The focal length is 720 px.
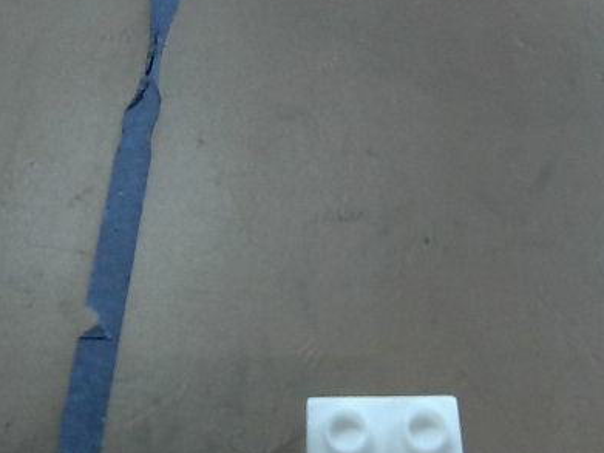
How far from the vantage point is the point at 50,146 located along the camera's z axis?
20.4 cm

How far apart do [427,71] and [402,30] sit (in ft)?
0.059

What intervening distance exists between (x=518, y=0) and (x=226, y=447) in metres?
0.166

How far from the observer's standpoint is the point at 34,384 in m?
0.171

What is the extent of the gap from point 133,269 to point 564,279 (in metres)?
0.111

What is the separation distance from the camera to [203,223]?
0.630 ft

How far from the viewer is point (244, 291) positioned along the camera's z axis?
0.598 feet

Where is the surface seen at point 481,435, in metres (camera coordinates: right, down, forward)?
(0.042, 0.048, 0.165)

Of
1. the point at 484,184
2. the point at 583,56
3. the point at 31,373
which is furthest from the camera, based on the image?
the point at 583,56

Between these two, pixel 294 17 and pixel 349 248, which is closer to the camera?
pixel 349 248

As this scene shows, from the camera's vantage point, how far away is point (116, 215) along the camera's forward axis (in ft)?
0.633

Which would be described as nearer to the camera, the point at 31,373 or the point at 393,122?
the point at 31,373

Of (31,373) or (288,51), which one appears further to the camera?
(288,51)

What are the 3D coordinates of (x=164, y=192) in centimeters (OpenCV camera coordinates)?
(-3.7, -0.9, 19.7)

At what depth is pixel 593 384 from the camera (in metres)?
0.170

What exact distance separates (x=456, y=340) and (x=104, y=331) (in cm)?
8.7

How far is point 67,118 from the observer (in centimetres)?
20.9

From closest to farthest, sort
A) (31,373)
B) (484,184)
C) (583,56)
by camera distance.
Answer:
(31,373) → (484,184) → (583,56)

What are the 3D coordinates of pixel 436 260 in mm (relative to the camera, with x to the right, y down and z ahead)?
(35, 9, 187)

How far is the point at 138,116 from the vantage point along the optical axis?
209mm

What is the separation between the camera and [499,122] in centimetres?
20.8

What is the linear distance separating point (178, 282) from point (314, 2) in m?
0.104

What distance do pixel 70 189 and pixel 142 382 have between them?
59 millimetres
